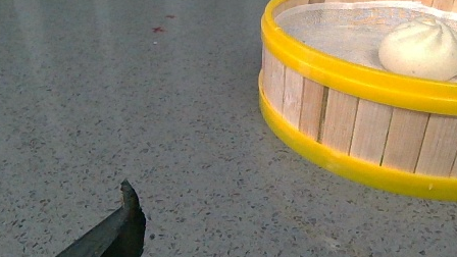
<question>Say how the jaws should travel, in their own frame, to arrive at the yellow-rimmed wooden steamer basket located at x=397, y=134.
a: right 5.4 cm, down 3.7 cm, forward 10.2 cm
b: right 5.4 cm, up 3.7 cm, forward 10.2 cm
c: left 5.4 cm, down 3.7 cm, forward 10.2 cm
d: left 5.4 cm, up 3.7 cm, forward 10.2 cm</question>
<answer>a</answer>
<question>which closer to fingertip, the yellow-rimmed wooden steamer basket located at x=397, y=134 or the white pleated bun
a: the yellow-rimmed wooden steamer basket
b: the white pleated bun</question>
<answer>a</answer>
